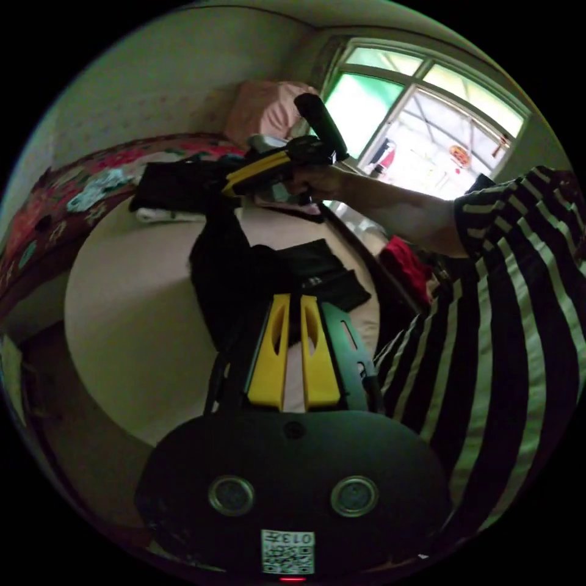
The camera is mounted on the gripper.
Q1. The surface at 285,243 or the surface at 171,260: which one is farther away from the camera?
A1. the surface at 285,243

Q2. The surface at 353,166 or the surface at 361,229: which one is farther away from the camera?
A2. the surface at 353,166

Q3. The surface at 159,246 or the surface at 350,226: which one is farther away from the camera?
A3. the surface at 350,226

Q4. How much distance lies between the surface at 171,260 and the surface at 361,229, point to point?
A4. 36.0 in

Q5. The surface at 189,174 is how far from the camera?
A5. 19.2 in

Q6. Can you measure the surface at 353,166 to the surface at 159,246?
A6. 70.8 in

